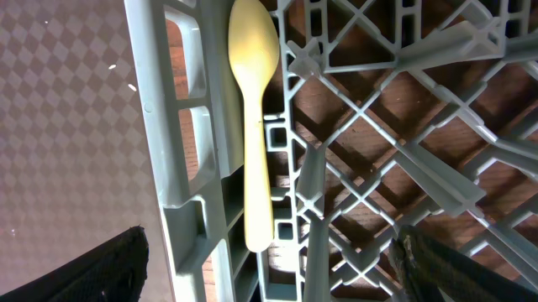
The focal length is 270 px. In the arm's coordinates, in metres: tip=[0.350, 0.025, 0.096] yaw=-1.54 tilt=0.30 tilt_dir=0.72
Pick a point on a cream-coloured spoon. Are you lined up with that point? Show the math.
Cream-coloured spoon: pixel (253, 39)
Going straight down, the gripper lands at: (293, 177)
Error right in the picture ≈ -0.021 m
Error up in the picture ≈ 0.084 m
Picture right, in the arm's axes = (cos(yaw), sin(yaw)) = (cos(-1.54), sin(-1.54)) = (0.031, -1.000)
Picture up, in the arm's axes = (-sin(yaw), cos(yaw)) = (1.000, 0.031)
Move = error right × picture right + error up × picture up = -0.021 × (0.031, -1.000) + 0.084 × (1.000, 0.031) = (0.083, 0.024) m
Goal = tip + move = (0.350, 0.025) + (0.083, 0.024) = (0.433, 0.049) m
Length of the move = √(0.083² + 0.024²) = 0.086 m
Lined up (within 0.02 m)? 0.086 ≥ 0.02, so no
